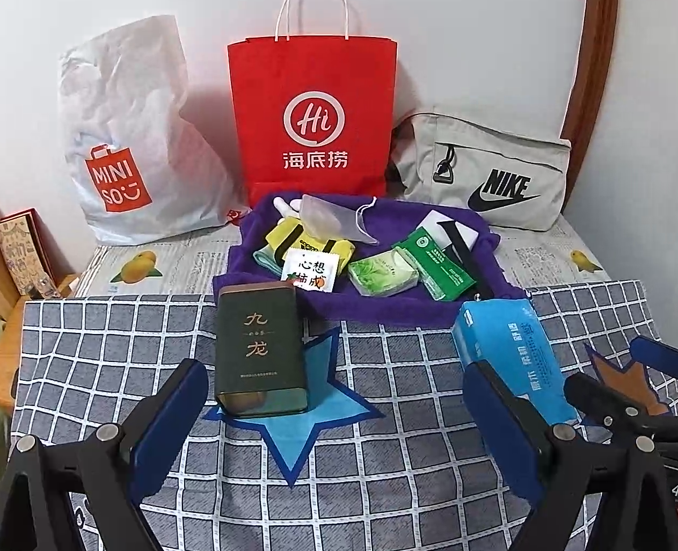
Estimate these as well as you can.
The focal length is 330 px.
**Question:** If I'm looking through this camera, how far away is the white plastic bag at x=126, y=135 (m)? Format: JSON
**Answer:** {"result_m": 0.315}

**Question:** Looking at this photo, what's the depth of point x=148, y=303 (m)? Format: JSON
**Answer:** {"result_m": 0.353}

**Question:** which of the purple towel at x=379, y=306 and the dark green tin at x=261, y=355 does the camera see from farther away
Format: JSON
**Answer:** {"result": "purple towel"}

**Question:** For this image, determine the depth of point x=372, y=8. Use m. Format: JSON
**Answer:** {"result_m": 0.413}

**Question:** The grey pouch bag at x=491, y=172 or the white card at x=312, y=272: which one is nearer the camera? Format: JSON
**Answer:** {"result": "white card"}

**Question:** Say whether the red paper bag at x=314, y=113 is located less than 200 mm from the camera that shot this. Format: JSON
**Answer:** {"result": false}

